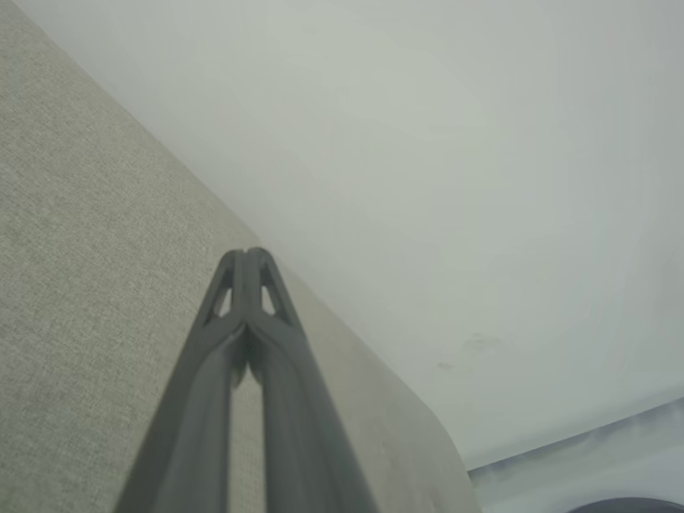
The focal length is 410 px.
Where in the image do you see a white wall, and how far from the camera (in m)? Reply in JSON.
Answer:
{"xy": [443, 111], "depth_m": 0.598}

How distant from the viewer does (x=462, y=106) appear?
1.965 feet

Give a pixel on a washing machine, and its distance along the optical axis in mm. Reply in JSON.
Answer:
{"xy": [653, 512], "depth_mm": 1048}

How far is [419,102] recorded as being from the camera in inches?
23.01

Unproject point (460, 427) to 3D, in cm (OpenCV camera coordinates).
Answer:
(29.3, 43.0, 112.6)

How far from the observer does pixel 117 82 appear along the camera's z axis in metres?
0.495

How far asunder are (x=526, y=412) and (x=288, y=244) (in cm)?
78.7

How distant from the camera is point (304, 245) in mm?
706

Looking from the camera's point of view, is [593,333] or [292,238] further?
[593,333]

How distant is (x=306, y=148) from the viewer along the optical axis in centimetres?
59.8

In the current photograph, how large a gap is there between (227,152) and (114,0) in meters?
0.239

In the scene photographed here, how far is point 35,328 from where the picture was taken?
0.548 ft

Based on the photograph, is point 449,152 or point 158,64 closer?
point 158,64

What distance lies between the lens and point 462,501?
0.550m

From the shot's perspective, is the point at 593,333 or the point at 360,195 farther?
the point at 593,333

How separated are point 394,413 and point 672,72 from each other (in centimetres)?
60.4

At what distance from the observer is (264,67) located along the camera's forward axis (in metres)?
0.518

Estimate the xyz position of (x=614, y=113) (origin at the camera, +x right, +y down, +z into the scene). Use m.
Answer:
(0.392, -0.209, 0.647)

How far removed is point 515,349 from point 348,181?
1.845 feet
